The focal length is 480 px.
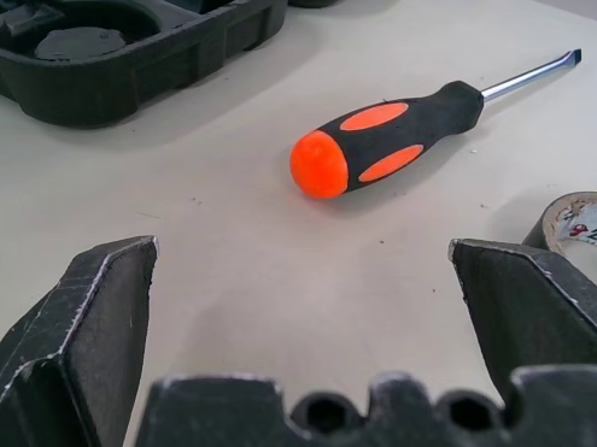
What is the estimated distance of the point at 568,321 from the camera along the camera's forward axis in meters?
0.068

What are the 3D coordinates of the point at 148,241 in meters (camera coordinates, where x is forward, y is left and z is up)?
(0.100, 0.031, -0.004)

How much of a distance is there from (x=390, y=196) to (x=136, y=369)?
0.116 metres

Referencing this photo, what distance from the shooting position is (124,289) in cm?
7.9

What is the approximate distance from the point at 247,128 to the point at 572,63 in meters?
0.172

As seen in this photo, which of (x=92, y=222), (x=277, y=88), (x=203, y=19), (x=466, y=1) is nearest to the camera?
(x=92, y=222)

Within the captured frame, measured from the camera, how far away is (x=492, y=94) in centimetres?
21.6

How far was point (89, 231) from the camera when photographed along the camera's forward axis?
14.3 cm

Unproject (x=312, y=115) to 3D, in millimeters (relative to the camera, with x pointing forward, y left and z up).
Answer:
(199, -6, 45)

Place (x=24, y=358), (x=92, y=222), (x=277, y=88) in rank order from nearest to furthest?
(x=24, y=358), (x=92, y=222), (x=277, y=88)

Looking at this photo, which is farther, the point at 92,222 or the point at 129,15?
the point at 129,15

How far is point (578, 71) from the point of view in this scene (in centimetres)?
24.7

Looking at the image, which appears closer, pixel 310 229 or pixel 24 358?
pixel 24 358

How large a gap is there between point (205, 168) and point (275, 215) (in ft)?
0.106

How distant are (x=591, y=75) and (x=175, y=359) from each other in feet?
0.794

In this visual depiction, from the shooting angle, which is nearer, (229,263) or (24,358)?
(24,358)

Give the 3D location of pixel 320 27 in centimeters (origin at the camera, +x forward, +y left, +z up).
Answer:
(24.8, -1.1, 10.0)

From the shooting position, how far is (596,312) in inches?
2.59

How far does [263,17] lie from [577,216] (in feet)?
0.482

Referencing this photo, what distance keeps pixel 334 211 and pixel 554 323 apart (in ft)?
0.327

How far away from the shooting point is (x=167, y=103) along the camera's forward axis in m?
0.194

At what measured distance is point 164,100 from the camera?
195 mm

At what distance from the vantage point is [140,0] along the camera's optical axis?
195 mm
